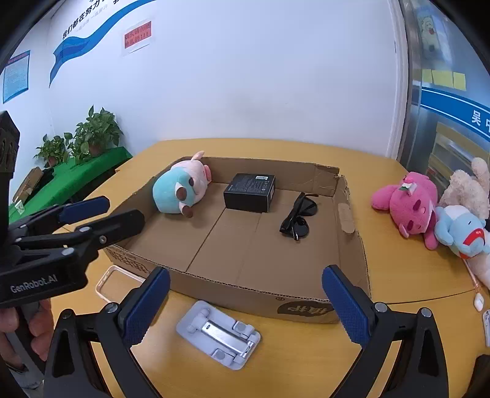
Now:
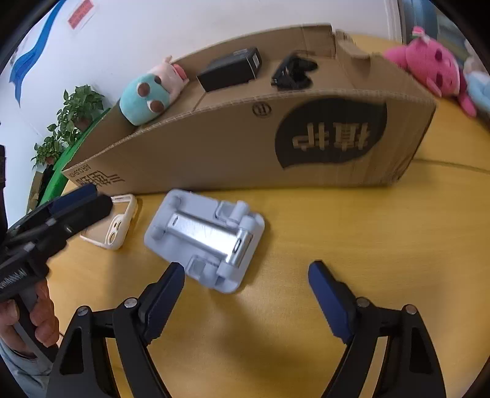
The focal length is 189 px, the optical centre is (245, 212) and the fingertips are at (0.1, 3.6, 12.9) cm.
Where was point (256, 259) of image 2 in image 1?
[253, 355]
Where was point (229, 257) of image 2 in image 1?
[242, 354]
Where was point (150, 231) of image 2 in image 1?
[185, 326]
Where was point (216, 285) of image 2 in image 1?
[230, 365]
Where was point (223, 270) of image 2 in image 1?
[238, 359]
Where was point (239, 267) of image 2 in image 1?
[245, 359]
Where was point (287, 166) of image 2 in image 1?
[280, 313]
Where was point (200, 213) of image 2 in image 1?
[223, 325]
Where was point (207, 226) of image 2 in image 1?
[228, 334]
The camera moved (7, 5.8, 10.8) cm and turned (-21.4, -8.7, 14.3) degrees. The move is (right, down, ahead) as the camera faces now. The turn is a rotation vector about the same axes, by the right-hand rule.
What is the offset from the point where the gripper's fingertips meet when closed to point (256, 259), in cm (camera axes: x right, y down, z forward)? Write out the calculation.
Same point in image 1: (253, 355)
Lens distortion: too large to triangulate
Depth by eye ~ 13.3 cm
Right of the camera = (x - centre x) * depth / focal length = (256 - 245) * 13.3 / 189 = 0.8 cm
Down from the camera = (y - centre y) * depth / focal length = (259 - 212) * 13.3 / 189 = 3.3 cm
Offset = (right, down, depth) - fingertips = (0.8, 3.3, 13.3) - (0.1, 3.6, 12.9) = (0.7, -0.3, 0.4) cm
Is that point where the fingertips would close? yes
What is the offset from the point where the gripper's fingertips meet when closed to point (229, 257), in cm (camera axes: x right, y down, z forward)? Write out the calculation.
Same point in image 1: (242, 354)
Lens distortion: too large to triangulate
Depth by eye ~ 11.5 cm
Right of the camera = (x - centre x) * depth / focal length = (229 - 245) * 11.5 / 189 = -1.0 cm
Down from the camera = (y - centre y) * depth / focal length = (257 - 212) * 11.5 / 189 = 2.7 cm
Offset = (right, down, depth) - fingertips = (-1.0, 2.7, 11.5) - (0.1, 3.6, 12.9) = (-1.1, -0.9, -1.4) cm
Is that point where the fingertips would close? maybe
